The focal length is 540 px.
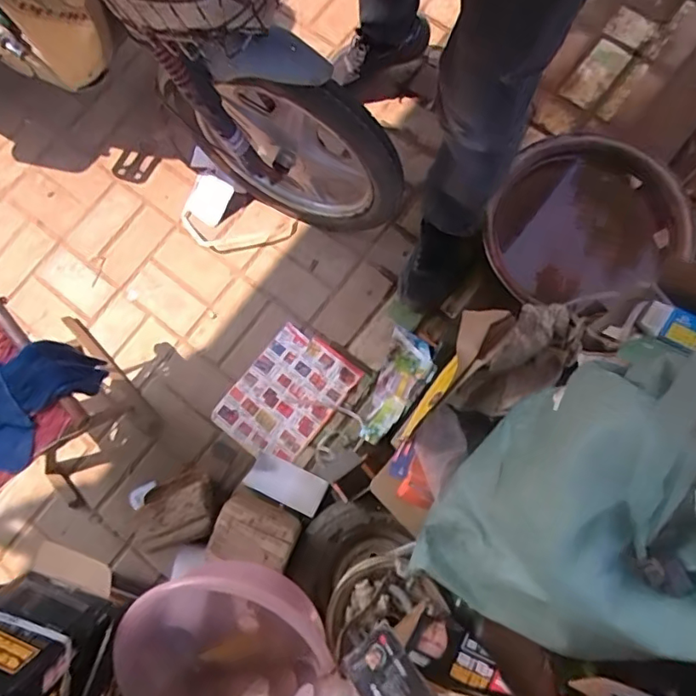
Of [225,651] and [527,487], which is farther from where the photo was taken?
[225,651]

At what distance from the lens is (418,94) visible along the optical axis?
1264mm

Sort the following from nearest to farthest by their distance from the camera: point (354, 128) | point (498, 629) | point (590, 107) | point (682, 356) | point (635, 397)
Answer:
1. point (635, 397)
2. point (682, 356)
3. point (354, 128)
4. point (498, 629)
5. point (590, 107)

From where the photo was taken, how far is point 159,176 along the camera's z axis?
1260 mm

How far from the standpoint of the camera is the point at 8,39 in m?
0.920

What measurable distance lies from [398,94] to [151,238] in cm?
67.0

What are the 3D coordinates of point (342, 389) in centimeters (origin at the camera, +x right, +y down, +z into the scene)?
(-1.2, 8.7, 113.7)

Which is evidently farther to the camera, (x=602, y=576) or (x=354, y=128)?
(x=354, y=128)

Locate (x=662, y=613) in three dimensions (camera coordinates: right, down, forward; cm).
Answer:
(34.8, 29.3, 59.3)

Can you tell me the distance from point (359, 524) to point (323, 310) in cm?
45.1

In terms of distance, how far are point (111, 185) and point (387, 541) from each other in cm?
100.3

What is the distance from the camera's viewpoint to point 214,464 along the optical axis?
3.680ft

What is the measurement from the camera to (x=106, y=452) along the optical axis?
44.50 inches

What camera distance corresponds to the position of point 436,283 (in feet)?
3.827

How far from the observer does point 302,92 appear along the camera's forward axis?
2.640ft

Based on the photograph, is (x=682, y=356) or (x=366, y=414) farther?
(x=366, y=414)

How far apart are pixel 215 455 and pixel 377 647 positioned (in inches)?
19.97

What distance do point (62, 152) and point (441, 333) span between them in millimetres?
981

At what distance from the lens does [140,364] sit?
45.83 inches

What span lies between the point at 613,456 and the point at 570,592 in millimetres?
175

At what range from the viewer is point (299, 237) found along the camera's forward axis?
121.1 centimetres

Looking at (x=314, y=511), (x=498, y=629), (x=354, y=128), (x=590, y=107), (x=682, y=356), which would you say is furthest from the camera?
(x=590, y=107)

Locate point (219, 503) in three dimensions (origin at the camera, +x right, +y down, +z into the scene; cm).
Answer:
(-25.6, 31.0, 107.3)
